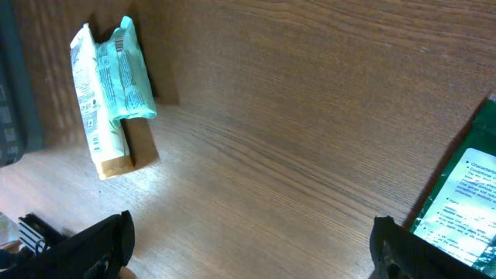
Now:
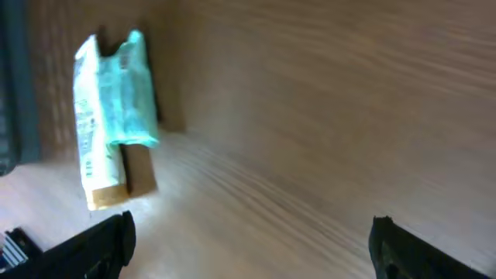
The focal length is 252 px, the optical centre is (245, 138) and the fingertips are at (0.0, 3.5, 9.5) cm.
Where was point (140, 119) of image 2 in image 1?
[139, 95]
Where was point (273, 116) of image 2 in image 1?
[254, 82]
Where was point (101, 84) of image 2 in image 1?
[100, 67]
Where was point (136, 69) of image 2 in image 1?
[130, 51]
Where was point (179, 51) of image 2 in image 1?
[167, 32]
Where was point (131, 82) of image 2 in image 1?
[127, 62]
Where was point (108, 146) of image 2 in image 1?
[112, 122]
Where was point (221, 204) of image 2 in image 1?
[217, 163]
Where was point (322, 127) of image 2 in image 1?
[296, 87]
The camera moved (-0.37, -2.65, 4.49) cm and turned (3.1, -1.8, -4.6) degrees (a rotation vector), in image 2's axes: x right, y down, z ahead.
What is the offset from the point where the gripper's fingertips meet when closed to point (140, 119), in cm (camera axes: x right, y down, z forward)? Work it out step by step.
In image 1: (139, 95)
Lens distortion: small
Corrected for the turn = (139, 95) rotated by (-3.1, 1.8, 4.6) degrees = (152, 101)
Parallax in y = 101 - 119 = -18 px
Pixels from centre = 101 - 138 = -37 px
Depth = (focal length × move down - pixels from centre × move ahead) / parallax = (252 × (-2.65) - (-37) × 4.49) / (-18) = (-667.8 - (-166.13)) / (-18) = -501.67 / (-18) = 27.9 cm
Right of the camera = (x - centre x) × depth / focal length = (140 - 245) × 27.9 / 252 = -11.6 cm
Down from the camera = (y - centre y) × depth / focal length = (119 - 138) × 27.9 / 252 = -2.1 cm
Offset = (right, down, depth) - fingertips = (-11.6, -2.1, 27.9) - (0.0, 3.5, 9.5) = (-11.6, -5.6, 18.4) cm
Between the fingers? no
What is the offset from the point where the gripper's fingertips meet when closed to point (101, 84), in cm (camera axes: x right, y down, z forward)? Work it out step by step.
In image 1: (100, 67)
Lens distortion: small
Corrected for the turn = (100, 67) rotated by (-3.1, 1.8, 4.6) degrees = (118, 72)
Parallax in x = 118 - 101 = 17 px
Pixels from centre = 118 - 245 = -127 px
Depth = (focal length × move right - pixels from centre × move ahead) / parallax = (252 × (-0.37) - (-127) × 4.49) / 17 = (-93.24 - (-570.23)) / 17 = 476.99 / 17 = 28.1 cm
Right of the camera ≈ -16.2 cm
Down from the camera ≈ -6.1 cm
Offset = (right, down, depth) - fingertips = (-16.2, -6.1, 28.1) - (0.0, 3.5, 9.5) = (-16.2, -9.6, 18.6) cm
Between the fingers? no
